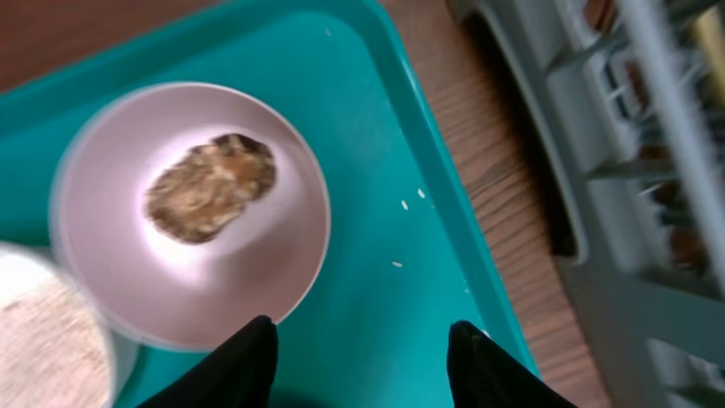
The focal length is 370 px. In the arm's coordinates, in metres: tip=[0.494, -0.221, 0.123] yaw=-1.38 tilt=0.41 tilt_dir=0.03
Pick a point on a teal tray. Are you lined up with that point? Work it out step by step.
Teal tray: pixel (308, 52)
Where the gripper would land: (347, 252)
Error right in the image: about -0.022 m
Error up in the image: about 0.113 m
Image right, in the arm's axes = (cos(yaw), sin(yaw)) = (cos(-1.38), sin(-1.38)) = (0.190, -0.982)
Image up, in the arm's axes = (-sin(yaw), cos(yaw)) = (0.982, 0.190)
Move = error right * image right + error up * image up = -0.022 * (0.190, -0.982) + 0.113 * (0.982, 0.190) = (0.107, 0.043) m
Goal = tip + move = (0.494, -0.221) + (0.107, 0.043) = (0.601, -0.178) m
Length of the move = sqrt(0.107^2 + 0.043^2) = 0.115 m
Lined up (within 0.02 m)? 0.115 >= 0.02, so no
